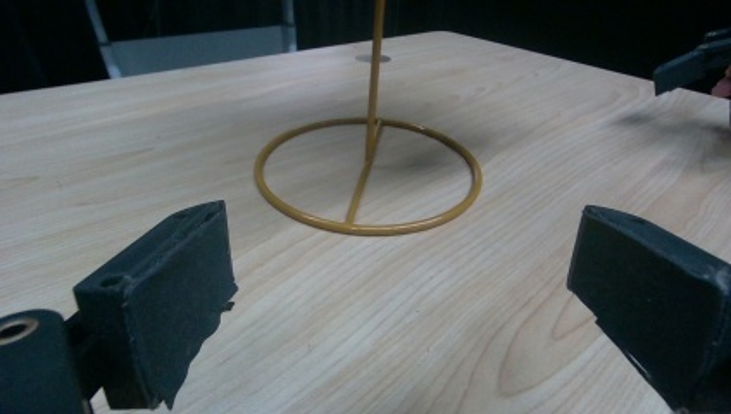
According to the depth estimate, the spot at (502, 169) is 27.8 cm from the camera.
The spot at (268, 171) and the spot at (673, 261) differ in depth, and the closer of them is the spot at (673, 261).
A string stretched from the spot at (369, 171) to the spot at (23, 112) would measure 31.9 cm.
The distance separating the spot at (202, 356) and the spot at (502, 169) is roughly 22.9 cm.
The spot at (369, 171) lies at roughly 26.9 cm from the camera.
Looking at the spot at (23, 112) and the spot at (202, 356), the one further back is the spot at (23, 112).
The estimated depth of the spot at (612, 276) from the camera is 8.0 cm.
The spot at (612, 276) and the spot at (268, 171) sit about 22.4 cm from each other.
